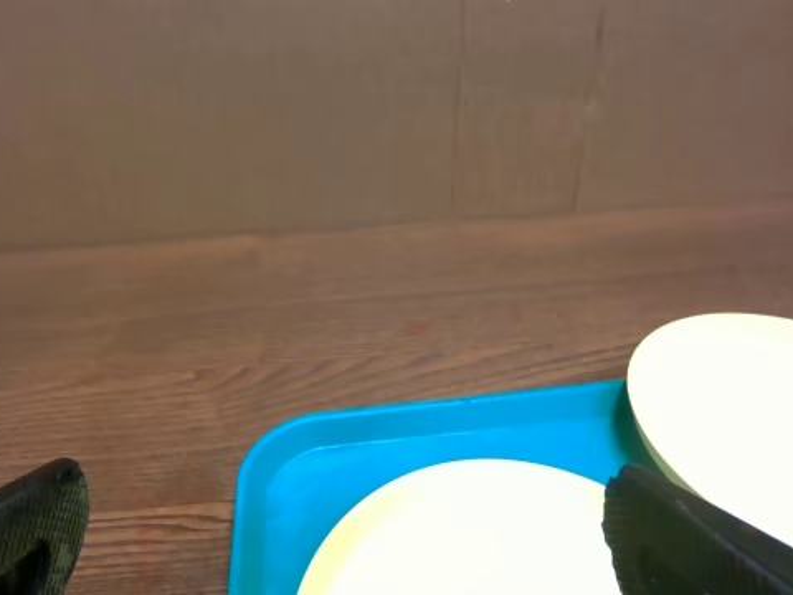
Determine if the tray @ (329, 456) is positioned left of the end effector.
A. Yes
B. No
=> A
Robot self-check: advance 0.3 metres in gripper direction; still short of the tray @ (329, 456)?
A. No
B. Yes
=> A
